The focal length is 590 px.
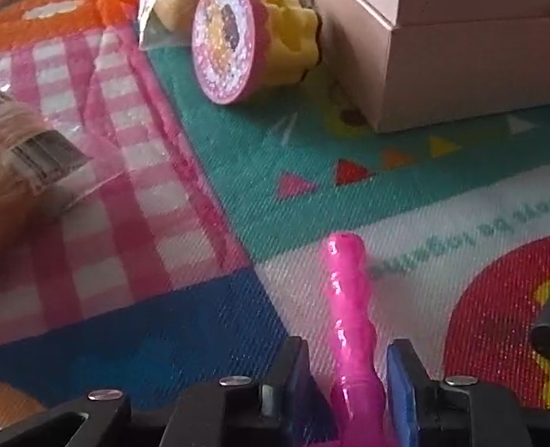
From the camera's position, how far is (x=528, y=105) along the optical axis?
266mm

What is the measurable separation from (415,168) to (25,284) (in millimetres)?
156

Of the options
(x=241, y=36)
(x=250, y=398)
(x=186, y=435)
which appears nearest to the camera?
(x=186, y=435)

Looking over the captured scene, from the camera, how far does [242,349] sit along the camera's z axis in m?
0.178

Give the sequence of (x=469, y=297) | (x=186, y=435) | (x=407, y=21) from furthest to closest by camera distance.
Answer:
1. (x=407, y=21)
2. (x=469, y=297)
3. (x=186, y=435)

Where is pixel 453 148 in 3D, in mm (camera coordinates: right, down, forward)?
(76, -32, 247)

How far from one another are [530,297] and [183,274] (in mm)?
118

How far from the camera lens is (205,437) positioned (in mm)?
84

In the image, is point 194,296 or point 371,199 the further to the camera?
point 371,199

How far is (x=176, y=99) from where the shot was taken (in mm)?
271

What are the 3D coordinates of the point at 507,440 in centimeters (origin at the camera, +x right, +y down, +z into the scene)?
(3.3, 3.2, 7.9)

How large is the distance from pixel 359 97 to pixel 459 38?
5.3 centimetres

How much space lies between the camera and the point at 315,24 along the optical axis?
10.07 inches

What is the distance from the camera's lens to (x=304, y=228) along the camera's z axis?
213 millimetres

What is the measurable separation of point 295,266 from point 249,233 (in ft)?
0.071

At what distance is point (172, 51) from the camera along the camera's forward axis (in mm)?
303

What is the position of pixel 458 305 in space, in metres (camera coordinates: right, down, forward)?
(0.060, 0.027, 0.188)

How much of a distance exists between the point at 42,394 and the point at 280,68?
163 mm

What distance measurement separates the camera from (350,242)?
18.9 cm

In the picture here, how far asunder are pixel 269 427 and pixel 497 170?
17.8 cm

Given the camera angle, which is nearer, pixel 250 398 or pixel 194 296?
pixel 250 398

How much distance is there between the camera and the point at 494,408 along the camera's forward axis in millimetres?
89

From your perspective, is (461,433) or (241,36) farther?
(241,36)
